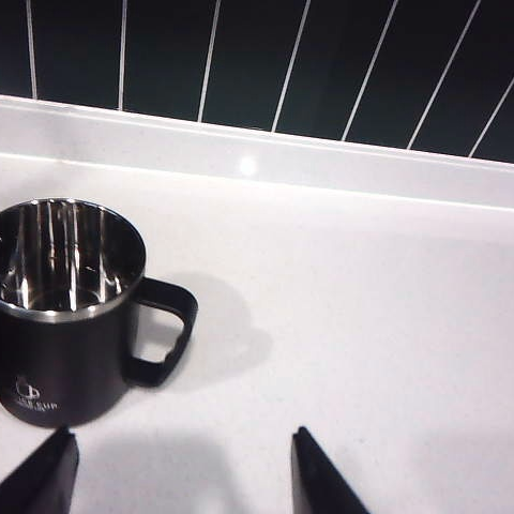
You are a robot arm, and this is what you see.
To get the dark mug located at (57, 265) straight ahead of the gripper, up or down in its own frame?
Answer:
down
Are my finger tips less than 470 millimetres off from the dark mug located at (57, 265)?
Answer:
yes
